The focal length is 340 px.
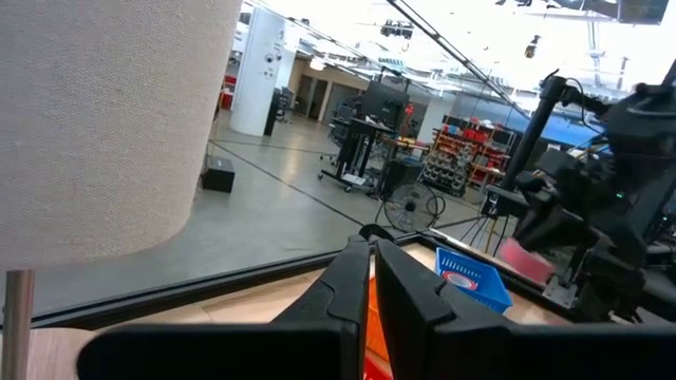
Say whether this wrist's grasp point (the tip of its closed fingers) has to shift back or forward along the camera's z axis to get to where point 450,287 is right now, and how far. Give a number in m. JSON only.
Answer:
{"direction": "back", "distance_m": 0.038}

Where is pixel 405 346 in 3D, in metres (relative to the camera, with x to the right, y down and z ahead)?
(0.014, 0.033, 0.073)

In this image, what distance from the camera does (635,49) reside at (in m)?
3.568

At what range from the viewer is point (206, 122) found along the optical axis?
179mm

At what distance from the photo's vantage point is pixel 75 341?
0.897 feet

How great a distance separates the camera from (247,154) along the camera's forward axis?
4105 mm

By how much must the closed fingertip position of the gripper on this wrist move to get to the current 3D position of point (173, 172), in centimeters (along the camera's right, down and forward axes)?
(-9.0, -2.9, 5.3)

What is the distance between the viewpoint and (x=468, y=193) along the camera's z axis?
13.858 ft

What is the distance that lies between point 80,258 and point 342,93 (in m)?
4.758

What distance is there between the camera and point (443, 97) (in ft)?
14.334

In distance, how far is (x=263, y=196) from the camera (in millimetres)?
2913

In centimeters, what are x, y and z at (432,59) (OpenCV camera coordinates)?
(116.9, -170.5, 434.5)

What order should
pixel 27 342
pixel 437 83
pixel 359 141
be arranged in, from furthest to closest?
pixel 437 83 → pixel 359 141 → pixel 27 342

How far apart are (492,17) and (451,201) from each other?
7.247ft

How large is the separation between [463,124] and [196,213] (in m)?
3.260

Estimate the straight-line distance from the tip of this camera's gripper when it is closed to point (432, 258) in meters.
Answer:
0.692

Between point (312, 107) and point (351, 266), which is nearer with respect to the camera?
point (351, 266)

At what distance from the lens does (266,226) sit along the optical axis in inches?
92.73

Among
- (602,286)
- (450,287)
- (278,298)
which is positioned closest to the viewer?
(450,287)

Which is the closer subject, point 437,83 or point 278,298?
point 278,298

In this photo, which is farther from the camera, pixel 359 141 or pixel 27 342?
pixel 359 141

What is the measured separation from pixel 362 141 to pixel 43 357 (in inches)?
134.71

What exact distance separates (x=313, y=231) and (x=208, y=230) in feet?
2.400

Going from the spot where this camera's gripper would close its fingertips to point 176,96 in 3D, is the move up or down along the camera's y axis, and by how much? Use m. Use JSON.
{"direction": "up", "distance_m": 0.061}

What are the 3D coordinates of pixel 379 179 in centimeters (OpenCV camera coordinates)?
(41.3, -14.2, 364.8)

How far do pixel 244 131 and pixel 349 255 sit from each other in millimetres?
4426

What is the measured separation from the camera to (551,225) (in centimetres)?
43.6
